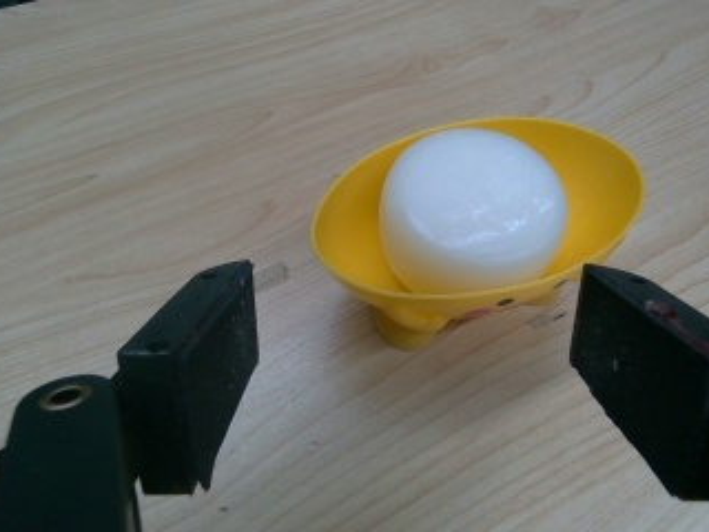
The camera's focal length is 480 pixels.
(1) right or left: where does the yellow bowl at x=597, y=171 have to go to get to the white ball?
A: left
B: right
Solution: A
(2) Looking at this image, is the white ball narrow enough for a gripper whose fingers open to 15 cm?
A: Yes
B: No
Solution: A
